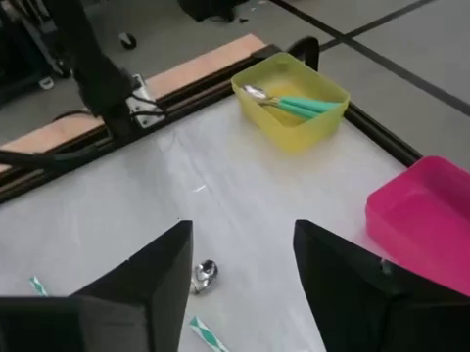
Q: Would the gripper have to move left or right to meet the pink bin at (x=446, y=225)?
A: right
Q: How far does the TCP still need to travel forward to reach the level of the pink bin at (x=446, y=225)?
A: about 27.0 cm
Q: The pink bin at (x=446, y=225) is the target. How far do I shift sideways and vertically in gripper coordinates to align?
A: 29.8 cm right; 14.8 cm down
